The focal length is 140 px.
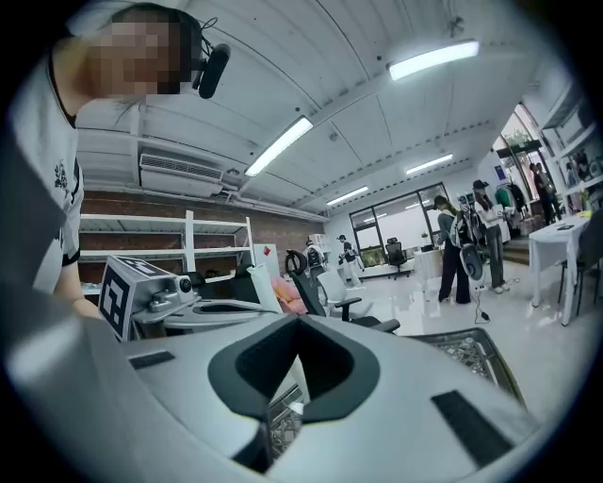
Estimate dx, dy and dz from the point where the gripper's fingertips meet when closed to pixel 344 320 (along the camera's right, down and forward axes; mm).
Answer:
(363, 626, 963)

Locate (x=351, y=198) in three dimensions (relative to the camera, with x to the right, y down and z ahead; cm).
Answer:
(157.5, -126.2, 424.5)

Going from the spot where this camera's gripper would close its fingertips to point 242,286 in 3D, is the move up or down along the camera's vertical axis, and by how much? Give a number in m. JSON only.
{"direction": "down", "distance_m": 0.588}

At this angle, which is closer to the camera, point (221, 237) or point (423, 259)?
point (423, 259)

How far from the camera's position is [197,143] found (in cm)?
139.7

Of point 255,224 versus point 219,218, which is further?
point 255,224

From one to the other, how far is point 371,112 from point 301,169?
4.875 ft

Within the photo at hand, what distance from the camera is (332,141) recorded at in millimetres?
1928

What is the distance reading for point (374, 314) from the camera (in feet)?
6.188

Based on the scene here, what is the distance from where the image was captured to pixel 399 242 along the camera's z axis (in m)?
3.436

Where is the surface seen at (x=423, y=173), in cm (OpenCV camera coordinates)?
(335.0, -180.7, 300.7)

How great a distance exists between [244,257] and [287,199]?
195.9 cm

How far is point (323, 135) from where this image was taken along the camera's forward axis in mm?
1776

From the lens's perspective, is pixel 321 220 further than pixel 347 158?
Yes

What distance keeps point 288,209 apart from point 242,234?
1.247m

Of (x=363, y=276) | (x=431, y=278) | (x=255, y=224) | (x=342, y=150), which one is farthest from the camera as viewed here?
(x=363, y=276)

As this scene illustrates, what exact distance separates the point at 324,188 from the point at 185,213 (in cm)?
292.5

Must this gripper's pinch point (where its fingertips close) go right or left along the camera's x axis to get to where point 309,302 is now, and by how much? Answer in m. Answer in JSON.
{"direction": "right", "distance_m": 0.045}

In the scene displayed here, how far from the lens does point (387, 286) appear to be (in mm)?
2922

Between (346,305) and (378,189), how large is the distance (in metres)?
3.908

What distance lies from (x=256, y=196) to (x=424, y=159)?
4.011 metres

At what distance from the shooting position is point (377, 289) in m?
2.996

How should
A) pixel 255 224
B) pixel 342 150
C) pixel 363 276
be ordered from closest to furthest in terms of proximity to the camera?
1. pixel 342 150
2. pixel 255 224
3. pixel 363 276

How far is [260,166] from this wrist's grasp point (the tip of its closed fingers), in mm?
1963

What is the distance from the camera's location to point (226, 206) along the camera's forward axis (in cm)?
256.3

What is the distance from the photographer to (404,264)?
342.5 centimetres

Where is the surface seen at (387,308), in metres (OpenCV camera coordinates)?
(1.362, 1.095, 1.929)
